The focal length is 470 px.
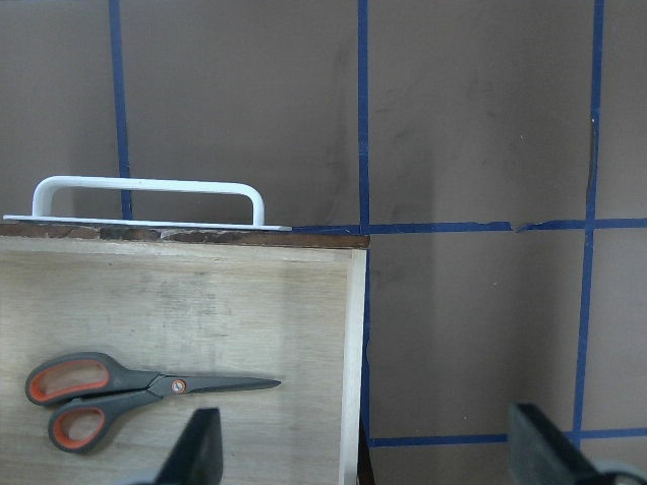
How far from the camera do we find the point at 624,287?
1.642 ft

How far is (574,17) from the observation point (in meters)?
0.462

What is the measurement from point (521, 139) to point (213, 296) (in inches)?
13.45

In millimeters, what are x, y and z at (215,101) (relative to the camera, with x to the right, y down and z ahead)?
(-108, -141, 470)

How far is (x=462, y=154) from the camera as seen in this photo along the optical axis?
479 mm

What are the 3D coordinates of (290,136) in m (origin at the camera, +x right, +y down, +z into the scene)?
(-0.033, -0.107, 0.476)

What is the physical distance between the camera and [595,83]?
18.53 inches

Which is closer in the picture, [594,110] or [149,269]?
[149,269]

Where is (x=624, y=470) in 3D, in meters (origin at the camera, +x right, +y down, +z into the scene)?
(0.344, 0.261, 0.530)

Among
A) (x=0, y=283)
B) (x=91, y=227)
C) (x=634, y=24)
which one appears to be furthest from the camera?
(x=634, y=24)

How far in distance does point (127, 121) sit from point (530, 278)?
447mm

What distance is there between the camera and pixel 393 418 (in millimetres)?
518

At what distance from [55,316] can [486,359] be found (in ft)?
1.374

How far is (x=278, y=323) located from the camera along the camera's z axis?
0.383m

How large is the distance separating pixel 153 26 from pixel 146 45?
0.061 ft

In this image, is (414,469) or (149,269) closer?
(149,269)

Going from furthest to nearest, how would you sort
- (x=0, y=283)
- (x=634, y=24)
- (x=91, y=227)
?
1. (x=634, y=24)
2. (x=0, y=283)
3. (x=91, y=227)

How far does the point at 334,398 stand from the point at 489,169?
0.910 ft

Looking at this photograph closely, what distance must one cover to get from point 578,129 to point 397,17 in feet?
0.712

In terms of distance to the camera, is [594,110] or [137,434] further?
[594,110]

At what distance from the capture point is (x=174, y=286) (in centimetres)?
38.1

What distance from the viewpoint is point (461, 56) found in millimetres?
466

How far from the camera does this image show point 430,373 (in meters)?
0.512
